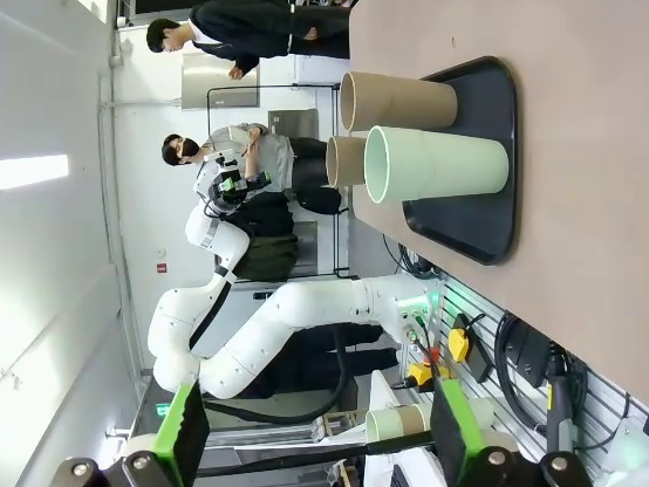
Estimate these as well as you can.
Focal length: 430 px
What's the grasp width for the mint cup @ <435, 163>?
In reality, the mint cup @ <435, 163> is 7.4 cm wide.
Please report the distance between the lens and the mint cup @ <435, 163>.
The mint cup @ <435, 163> lies at roughly 43.4 cm from the camera.
